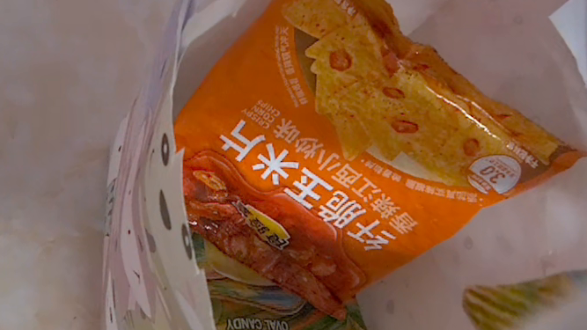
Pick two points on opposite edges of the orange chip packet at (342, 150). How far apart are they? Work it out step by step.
Actual size ≈ 12.4 cm
Edges: (226, 53), (447, 238)
Apparent size = sqrt((447 - 226)^2 + (238 - 53)^2) = 288 px
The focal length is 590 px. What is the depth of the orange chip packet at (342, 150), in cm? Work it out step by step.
Distance = focal length * actual size / apparent size = 590 * 12.4 / 288 = 25.4 cm
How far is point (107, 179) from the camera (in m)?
0.373
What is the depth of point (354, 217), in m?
0.265
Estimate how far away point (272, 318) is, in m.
0.294
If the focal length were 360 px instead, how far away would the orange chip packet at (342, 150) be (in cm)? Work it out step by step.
Distance = focal length * actual size / apparent size = 360 * 12.4 / 288 = 15.5 cm
